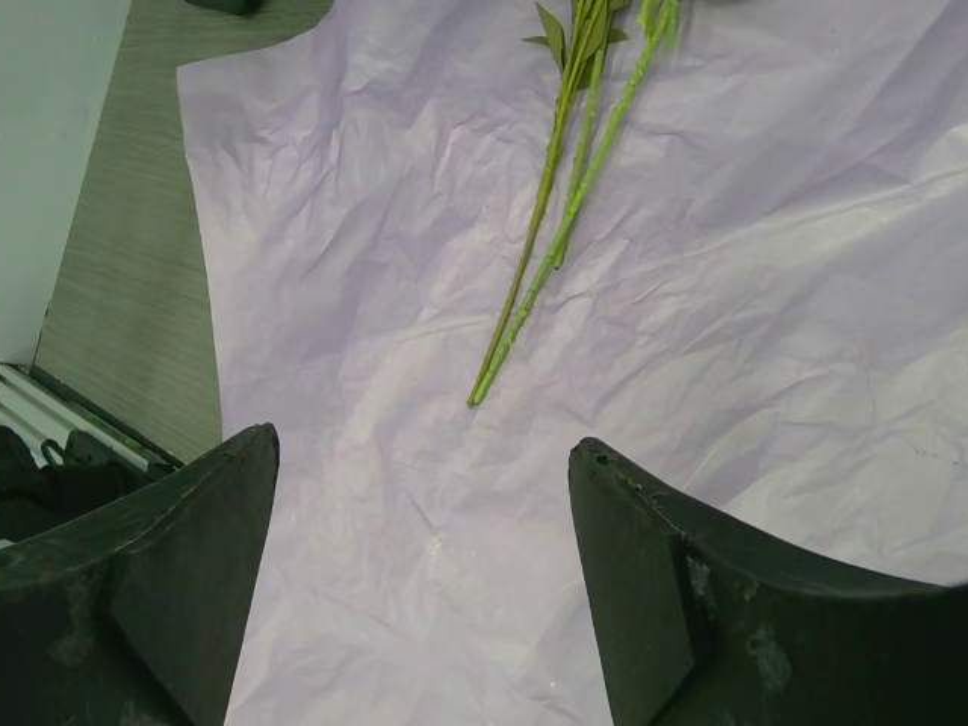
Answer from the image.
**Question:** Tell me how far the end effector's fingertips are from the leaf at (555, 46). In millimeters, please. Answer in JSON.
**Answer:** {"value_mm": 329}

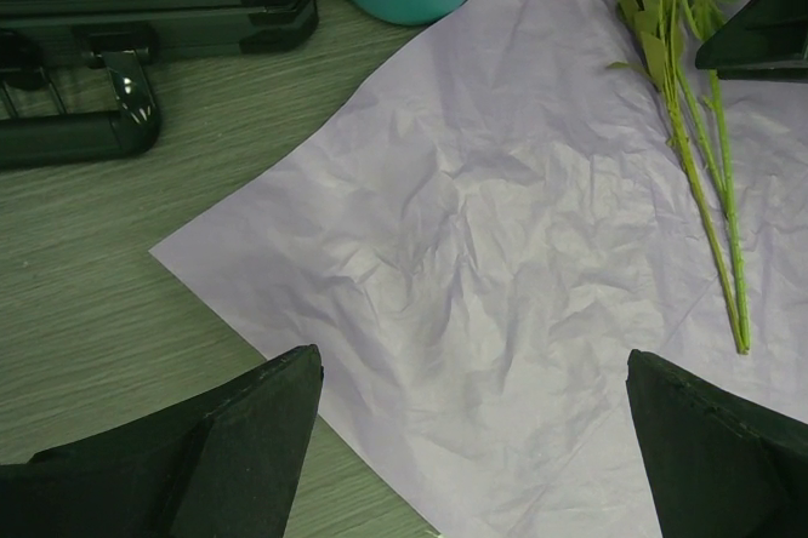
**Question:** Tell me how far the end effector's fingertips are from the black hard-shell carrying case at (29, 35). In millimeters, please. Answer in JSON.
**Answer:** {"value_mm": 305}

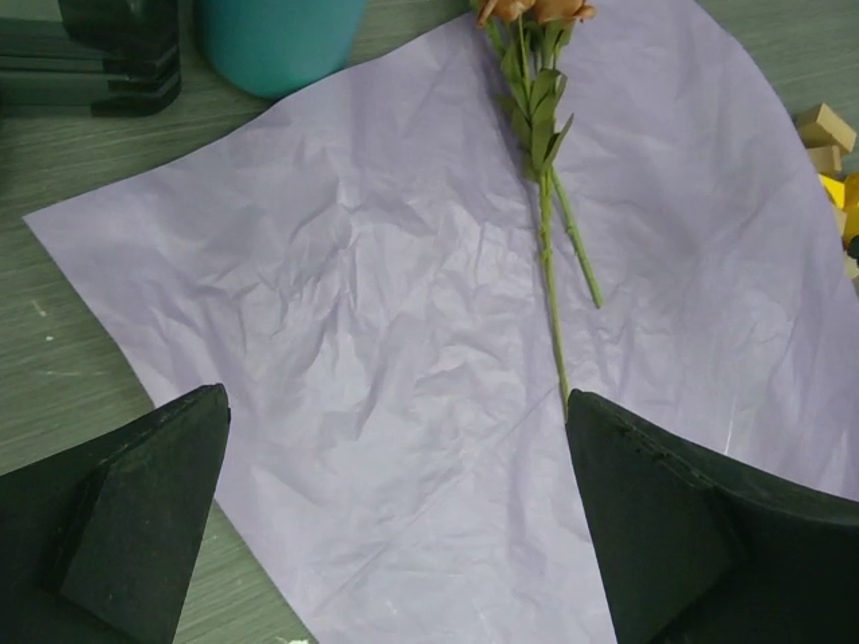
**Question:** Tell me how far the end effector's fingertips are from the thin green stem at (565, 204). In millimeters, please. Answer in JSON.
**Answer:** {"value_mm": 341}

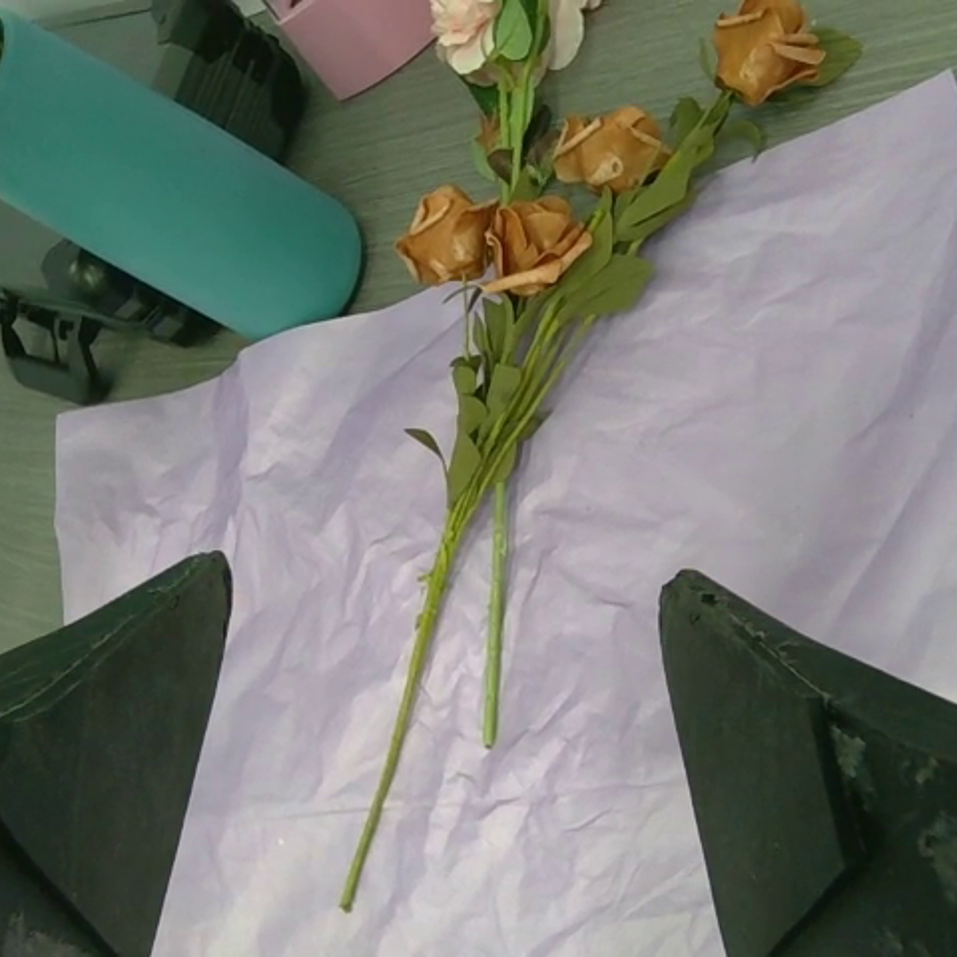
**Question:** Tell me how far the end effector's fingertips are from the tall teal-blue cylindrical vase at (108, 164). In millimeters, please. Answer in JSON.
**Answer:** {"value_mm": 332}

